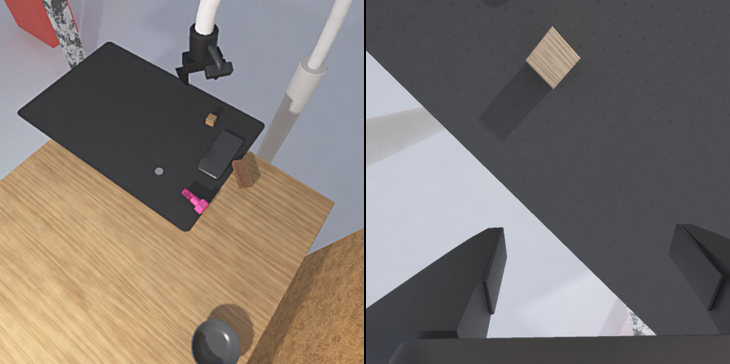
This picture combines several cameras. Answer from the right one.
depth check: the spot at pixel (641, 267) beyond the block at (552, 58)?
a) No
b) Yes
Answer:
b)
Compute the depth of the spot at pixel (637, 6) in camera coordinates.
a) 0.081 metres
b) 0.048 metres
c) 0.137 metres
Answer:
c)
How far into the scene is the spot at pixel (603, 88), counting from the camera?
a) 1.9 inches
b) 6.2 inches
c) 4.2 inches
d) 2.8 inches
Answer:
b)
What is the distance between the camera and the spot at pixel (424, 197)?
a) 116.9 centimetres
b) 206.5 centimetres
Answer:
a)
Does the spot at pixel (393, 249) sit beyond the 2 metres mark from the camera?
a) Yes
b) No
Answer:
b)
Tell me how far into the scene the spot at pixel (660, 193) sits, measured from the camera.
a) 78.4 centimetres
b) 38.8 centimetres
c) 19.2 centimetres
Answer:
c)
